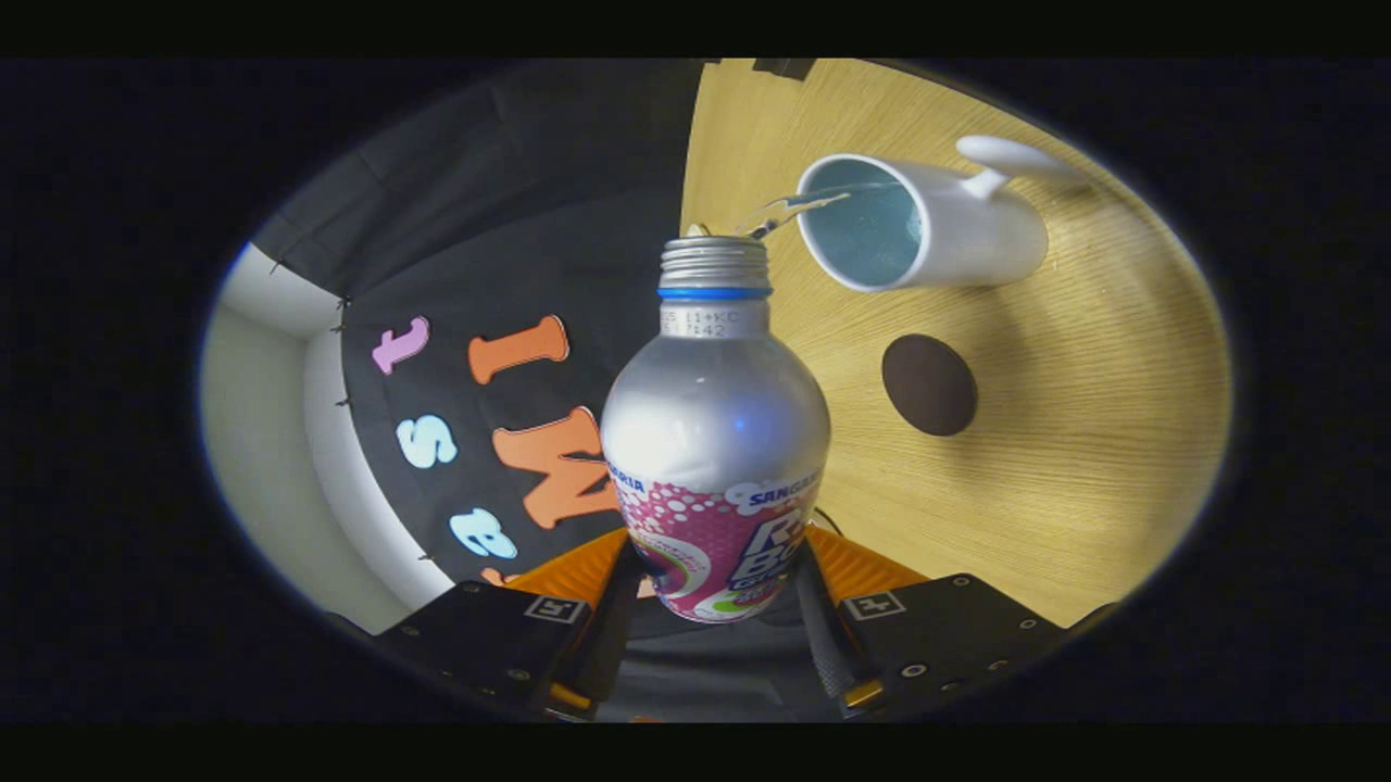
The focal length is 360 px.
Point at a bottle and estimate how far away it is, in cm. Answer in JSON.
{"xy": [717, 416], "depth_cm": 8.0}
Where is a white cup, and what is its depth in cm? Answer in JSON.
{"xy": [935, 231], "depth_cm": 9.1}
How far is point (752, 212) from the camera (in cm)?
35.2
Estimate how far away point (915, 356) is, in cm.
23.0
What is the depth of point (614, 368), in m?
0.82
